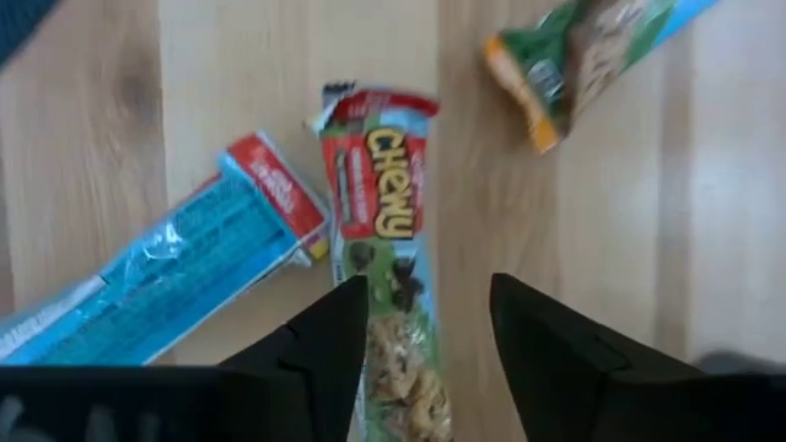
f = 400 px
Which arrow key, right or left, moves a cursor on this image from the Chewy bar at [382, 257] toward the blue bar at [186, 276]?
Left.
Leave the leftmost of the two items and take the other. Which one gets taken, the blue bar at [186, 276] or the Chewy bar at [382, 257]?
The Chewy bar.
